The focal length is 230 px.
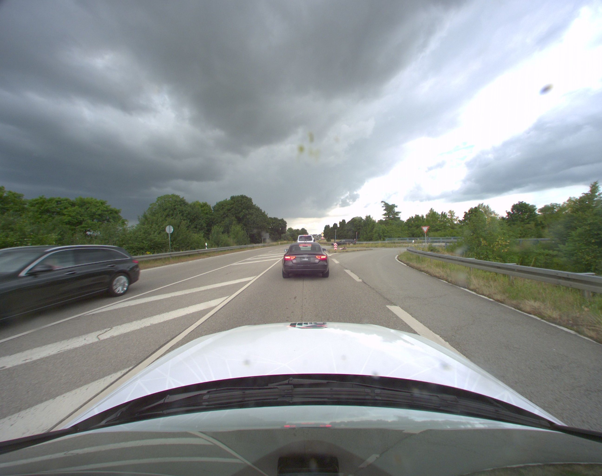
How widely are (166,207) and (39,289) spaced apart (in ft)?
140

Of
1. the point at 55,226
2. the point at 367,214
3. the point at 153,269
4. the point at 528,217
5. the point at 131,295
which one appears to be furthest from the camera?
the point at 367,214

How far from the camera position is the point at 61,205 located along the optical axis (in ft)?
116

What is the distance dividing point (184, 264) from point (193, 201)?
46.1 meters

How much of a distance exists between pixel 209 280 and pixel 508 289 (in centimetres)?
928

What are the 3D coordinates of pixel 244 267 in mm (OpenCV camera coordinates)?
(-3379, 1685, 12581)

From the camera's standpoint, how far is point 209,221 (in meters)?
52.8

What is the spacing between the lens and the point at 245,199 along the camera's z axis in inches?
2069

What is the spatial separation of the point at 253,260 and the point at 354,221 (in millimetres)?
65037

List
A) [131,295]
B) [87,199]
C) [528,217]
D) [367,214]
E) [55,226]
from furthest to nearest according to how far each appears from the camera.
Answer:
[367,214], [528,217], [87,199], [55,226], [131,295]

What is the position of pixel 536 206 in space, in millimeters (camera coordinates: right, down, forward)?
(49371, -6232, 48090)

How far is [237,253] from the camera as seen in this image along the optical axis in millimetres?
25176

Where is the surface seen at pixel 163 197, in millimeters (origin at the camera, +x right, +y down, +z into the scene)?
(-33839, -9251, 53762)

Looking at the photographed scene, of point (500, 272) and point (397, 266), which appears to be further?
point (397, 266)

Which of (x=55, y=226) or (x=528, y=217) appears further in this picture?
(x=528, y=217)

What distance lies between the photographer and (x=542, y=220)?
48.5 m

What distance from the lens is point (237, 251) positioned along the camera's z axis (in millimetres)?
28550

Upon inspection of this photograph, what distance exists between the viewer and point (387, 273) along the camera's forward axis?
960 cm

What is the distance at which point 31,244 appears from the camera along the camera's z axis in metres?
9.08

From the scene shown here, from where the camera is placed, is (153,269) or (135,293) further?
(153,269)

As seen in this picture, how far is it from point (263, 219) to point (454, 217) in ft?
180

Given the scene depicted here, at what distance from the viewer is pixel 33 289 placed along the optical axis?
14.5 ft

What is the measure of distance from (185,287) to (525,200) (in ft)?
223
